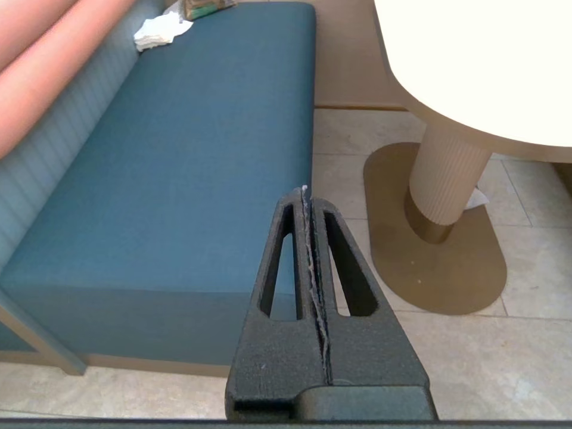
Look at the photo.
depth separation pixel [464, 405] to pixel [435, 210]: 22.5 centimetres
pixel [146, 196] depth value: 68.1 centimetres
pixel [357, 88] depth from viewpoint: 161.1 centimetres
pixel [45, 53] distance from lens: 58.8 centimetres
